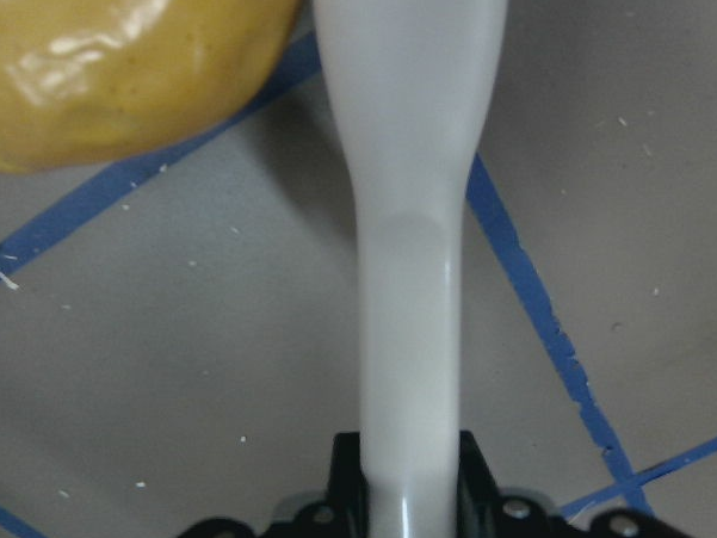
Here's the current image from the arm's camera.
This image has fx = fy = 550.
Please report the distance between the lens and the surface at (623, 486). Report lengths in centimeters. 26.2cm
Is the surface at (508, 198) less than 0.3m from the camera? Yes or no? yes
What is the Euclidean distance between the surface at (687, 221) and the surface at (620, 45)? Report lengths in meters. 0.070m
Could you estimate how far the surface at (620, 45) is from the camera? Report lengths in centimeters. 16.3cm
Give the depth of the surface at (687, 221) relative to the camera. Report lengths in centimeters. 19.4cm
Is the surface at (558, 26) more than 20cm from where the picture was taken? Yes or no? no
